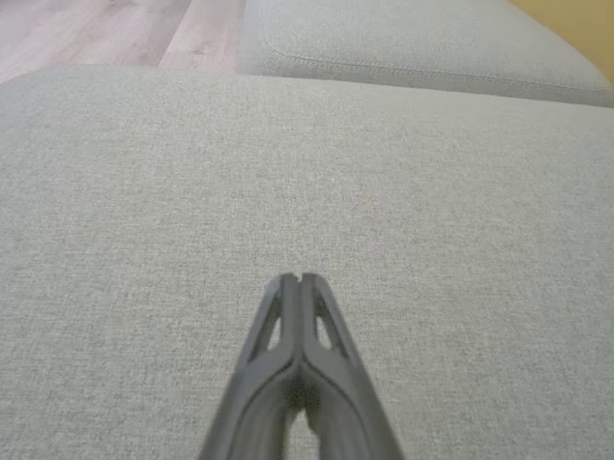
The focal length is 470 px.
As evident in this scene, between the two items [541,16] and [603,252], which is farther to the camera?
[541,16]

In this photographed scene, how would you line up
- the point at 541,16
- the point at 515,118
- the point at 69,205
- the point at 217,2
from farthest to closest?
the point at 217,2, the point at 541,16, the point at 515,118, the point at 69,205

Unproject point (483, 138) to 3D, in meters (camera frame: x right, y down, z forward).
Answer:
(0.140, -0.072, 0.378)

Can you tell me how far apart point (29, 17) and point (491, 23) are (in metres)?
1.57

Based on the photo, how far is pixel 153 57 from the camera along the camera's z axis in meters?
1.46

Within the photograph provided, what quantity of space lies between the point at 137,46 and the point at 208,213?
4.774 feet

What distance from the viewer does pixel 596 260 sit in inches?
10.72

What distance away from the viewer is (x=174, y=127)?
0.35m

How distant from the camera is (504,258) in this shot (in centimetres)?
26.5

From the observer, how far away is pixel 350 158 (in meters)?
0.33

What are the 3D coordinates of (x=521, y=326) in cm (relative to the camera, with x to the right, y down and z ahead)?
(10.5, 4.7, 23.1)

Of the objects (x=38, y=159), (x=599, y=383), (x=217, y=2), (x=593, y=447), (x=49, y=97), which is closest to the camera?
(x=593, y=447)

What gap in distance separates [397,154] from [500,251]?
10.9 cm

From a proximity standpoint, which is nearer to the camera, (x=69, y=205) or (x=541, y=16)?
(x=69, y=205)

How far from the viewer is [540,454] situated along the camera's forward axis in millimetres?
188

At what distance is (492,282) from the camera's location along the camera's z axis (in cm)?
25.1

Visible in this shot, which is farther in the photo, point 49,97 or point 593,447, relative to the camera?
point 49,97

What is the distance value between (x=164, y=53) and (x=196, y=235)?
4.623 ft

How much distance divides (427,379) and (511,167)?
19.9cm

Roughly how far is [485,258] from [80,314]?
210mm

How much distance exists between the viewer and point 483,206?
0.30 m

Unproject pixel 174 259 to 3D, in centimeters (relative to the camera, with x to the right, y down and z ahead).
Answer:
(-6.8, 1.5, 23.9)

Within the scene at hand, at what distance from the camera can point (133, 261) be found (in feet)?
0.77
